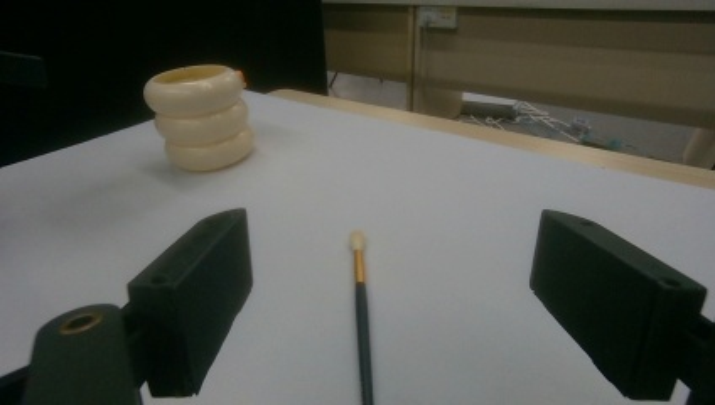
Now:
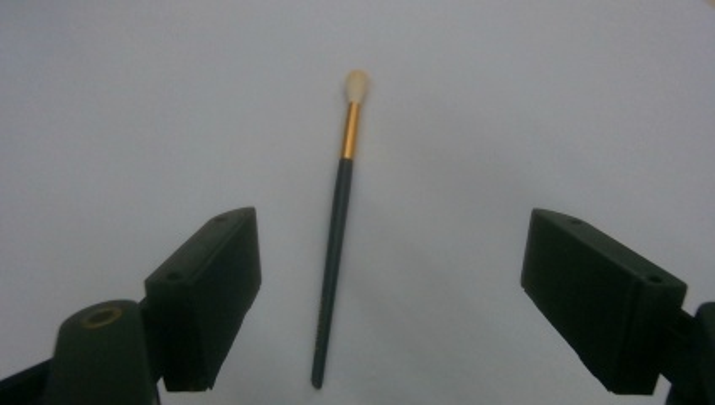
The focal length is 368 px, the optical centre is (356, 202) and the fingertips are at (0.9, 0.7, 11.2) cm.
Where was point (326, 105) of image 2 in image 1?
[337, 256]
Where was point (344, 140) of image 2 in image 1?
[356, 272]
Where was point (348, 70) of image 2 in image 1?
[349, 232]
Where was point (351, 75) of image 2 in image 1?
[352, 234]
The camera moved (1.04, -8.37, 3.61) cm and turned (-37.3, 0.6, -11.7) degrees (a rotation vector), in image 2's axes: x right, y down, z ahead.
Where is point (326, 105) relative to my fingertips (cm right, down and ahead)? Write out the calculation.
Match in image 1: (337, 256)
Lens distortion: small
With the camera's turn undone = (337, 256) rotated by (37.3, -0.6, 11.7) degrees = (346, -6)
Disparity in y = -6 − 105 = -111 px
Pixels from centre = -6 − 202 = -208 px
Depth = (focal length × move down − pixels from centre × move ahead) ÷ disparity = (368 × (-8.37) − (-208) × 3.61) ÷ (-111) = (-3080.16 − (-750.88)) ÷ (-111) = -2329.28 ÷ (-111) = 21.0 cm
Right of the camera = (x − centre x) × depth ÷ focal length = (326 − 356) × 21.0 ÷ 368 = -1.7 cm
Down from the camera = (y − centre y) × depth ÷ focal length = (105 − 202) × 21.0 ÷ 368 = -5.5 cm
From the fingertips = (right, down, depth) − fingertips = (-1.7, -5.5, 21.0) − (0.9, 0.7, 11.2) = (-2.6, -6.2, 9.8) cm
Is that point where the fingertips would close? no
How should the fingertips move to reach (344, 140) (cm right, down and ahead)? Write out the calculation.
Match in image 1: (356, 272)
Lens distortion: small
With the camera's turn undone = (356, 272) rotated by (37.3, -0.6, 11.7) degrees = (363, 18)
Disparity in y = 18 − 140 = -122 px
Pixels from centre = 18 − 202 = -184 px
Depth = (focal length × move down − pixels from centre × move ahead) ÷ disparity = (368 × (-8.37) − (-184) × 3.61) ÷ (-122) = (-3080.16 − (-664.24)) ÷ (-122) = -2415.92 ÷ (-122) = 19.8 cm
Right of the camera = (x − centre x) × depth ÷ focal length = (344 − 356) × 19.8 ÷ 368 = -0.6 cm
Down from the camera = (y − centre y) × depth ÷ focal length = (140 − 202) × 19.8 ÷ 368 = -3.3 cm
From the fingertips = (right, down, depth) − fingertips = (-0.6, -3.3, 19.8) − (0.9, 0.7, 11.2) = (-1.5, -4.0, 8.6) cm
Is that point where the fingertips would close? no
